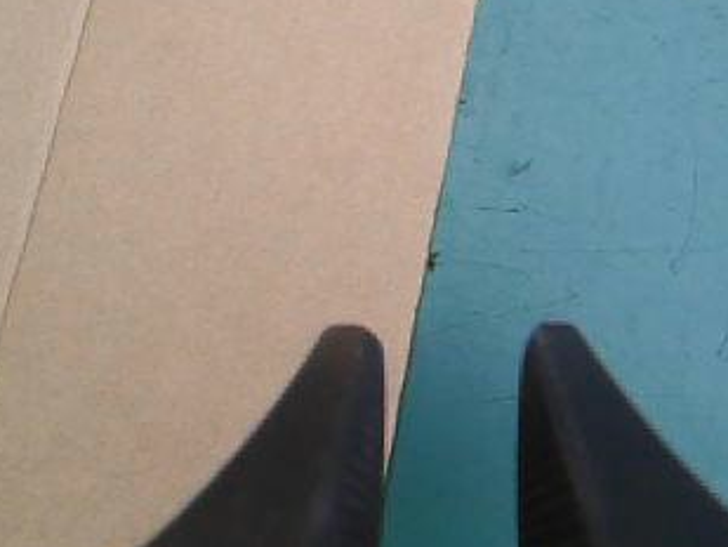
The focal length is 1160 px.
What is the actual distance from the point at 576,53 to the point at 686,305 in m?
0.071

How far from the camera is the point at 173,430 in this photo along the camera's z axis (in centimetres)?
29.2

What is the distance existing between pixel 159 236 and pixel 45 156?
35mm

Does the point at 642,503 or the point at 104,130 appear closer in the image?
the point at 642,503

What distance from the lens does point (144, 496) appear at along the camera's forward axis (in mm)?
290

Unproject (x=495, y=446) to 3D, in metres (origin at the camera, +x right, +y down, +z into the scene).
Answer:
(0.033, 0.042, 0.296)

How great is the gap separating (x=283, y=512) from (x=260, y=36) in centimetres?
22.9

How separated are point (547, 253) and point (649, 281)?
0.088ft

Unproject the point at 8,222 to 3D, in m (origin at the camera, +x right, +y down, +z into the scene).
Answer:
(-0.088, -0.013, 0.297)

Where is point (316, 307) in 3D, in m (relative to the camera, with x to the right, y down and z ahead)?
(-0.012, 0.008, 0.295)

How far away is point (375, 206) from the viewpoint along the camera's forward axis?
11.73 inches

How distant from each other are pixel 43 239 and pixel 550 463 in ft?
0.723

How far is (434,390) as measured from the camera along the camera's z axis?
29.7cm

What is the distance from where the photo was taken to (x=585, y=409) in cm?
10.1

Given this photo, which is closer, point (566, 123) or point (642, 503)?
point (642, 503)

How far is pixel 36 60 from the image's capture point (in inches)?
11.84

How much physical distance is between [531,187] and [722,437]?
7.8 centimetres

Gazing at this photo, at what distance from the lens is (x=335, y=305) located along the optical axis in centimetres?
29.5

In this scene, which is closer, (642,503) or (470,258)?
(642,503)

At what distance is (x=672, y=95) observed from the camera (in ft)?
0.988

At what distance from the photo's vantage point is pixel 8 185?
297 mm
